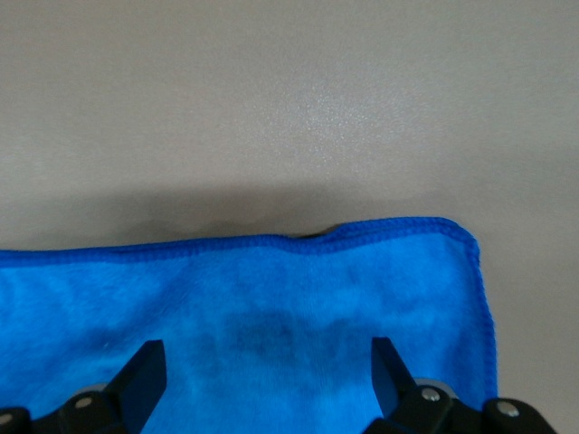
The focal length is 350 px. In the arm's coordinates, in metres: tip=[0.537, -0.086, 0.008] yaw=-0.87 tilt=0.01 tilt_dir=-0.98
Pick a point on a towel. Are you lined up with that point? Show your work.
Towel: at (266, 321)
Going straight down, the gripper lands at: (269, 335)
Offset right in the image ≈ -0.001 m
Offset up in the image ≈ 0.007 m
Image right, in the arm's axes = (cos(yaw), sin(yaw)) = (cos(-0.87), sin(-0.87)) = (0.645, -0.764)
Image up, in the arm's axes = (-sin(yaw), cos(yaw)) = (0.764, 0.645)
Move = offset right × image right + offset up × image up = -0.001 × (0.645, -0.764) + 0.007 × (0.764, 0.645) = (0.005, 0.005) m
Target = tip + move = (0.537, -0.086) + (0.005, 0.005) = (0.542, -0.081) m
Length of the move = √(0.005² + 0.005²) = 0.007 m
Lined up (within 0.02 m)? 0.007 < 0.02, so yes
